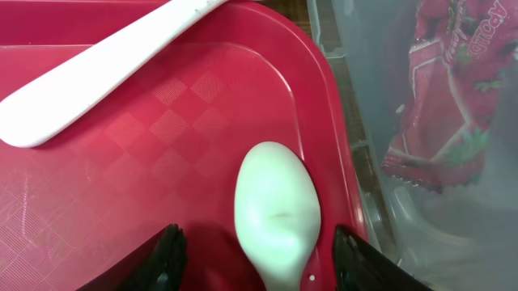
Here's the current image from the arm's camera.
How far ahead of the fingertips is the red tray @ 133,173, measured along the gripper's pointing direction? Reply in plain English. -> Projected onto the approach axis, the distance from the fingertips to the red tray @ 133,173 comes to 0.7 in.
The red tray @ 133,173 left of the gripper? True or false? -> true
